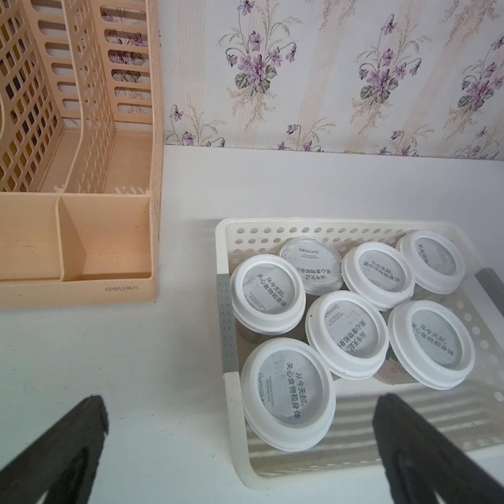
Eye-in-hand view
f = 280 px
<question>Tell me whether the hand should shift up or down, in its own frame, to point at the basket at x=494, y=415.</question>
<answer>down</answer>
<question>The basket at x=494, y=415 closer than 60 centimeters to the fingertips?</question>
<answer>yes</answer>
